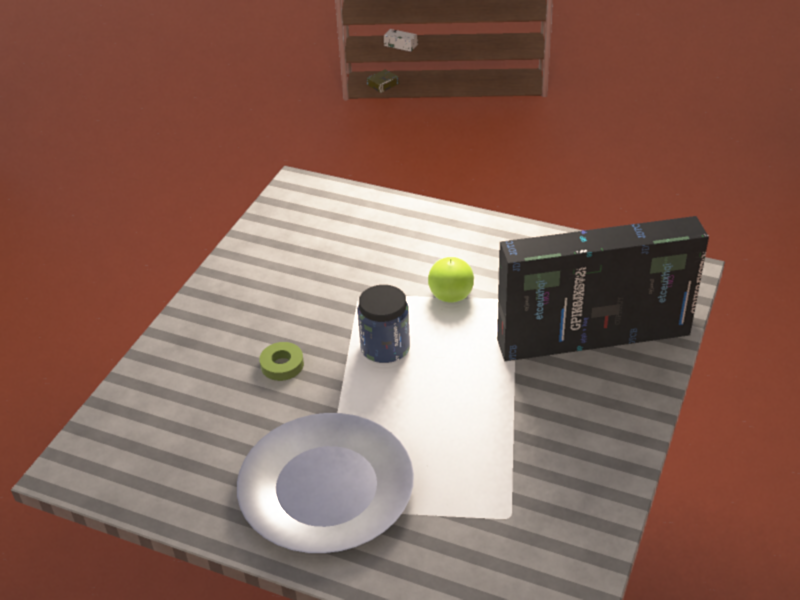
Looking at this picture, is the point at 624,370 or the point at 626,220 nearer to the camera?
the point at 624,370

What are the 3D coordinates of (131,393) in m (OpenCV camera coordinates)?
(-0.428, 0.149, 1.742)

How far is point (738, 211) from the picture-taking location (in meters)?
3.187

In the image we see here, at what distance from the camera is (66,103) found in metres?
3.781

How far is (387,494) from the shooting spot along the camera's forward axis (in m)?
1.559

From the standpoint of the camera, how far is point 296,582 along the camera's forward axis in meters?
1.468

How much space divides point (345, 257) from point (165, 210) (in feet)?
4.815

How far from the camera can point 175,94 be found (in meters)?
3.798

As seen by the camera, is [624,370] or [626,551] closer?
[626,551]

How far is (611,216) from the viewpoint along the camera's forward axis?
10.474ft

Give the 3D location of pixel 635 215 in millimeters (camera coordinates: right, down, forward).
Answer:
(688, -247, 3192)

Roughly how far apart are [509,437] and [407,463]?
0.543 ft

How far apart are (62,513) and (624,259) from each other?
91.3 cm

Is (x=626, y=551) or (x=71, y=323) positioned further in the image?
(x=71, y=323)

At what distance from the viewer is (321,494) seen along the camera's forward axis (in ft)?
5.156

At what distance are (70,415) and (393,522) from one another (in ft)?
4.655

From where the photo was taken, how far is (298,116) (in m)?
3.662
